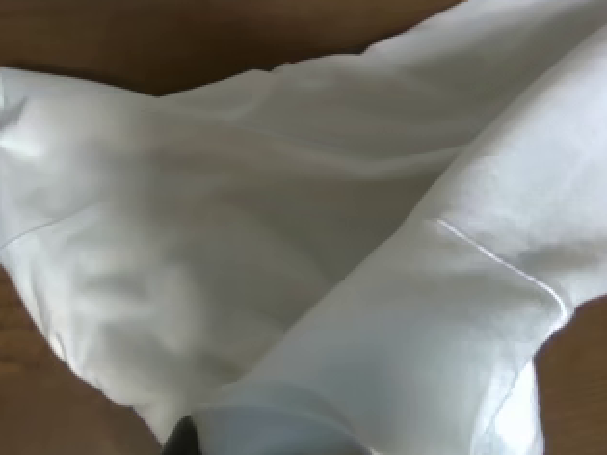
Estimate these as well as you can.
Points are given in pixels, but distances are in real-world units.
Report the point-to-point distance between pixel (x=295, y=257) and pixel (x=386, y=14). Around 14.9 cm.
What is the distance between the camera and pixel (x=147, y=218)? Around 31.1 cm.
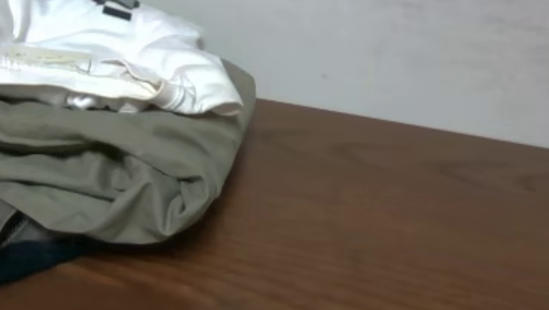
Report the point-to-point distance between pixel (x=159, y=45) and pixel (x=60, y=108). Around 12.9 cm.
What is the distance between the camera and pixel (x=172, y=196)? Around 28.8 cm.
